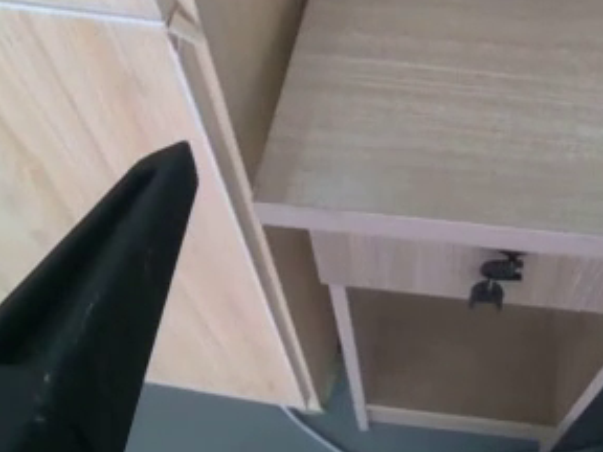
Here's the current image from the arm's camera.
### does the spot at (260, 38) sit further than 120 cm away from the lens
no

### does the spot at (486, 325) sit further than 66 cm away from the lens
yes

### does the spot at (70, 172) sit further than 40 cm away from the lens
yes

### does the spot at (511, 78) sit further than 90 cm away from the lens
no

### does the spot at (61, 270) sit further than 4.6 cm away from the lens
yes

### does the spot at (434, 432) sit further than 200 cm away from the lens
no

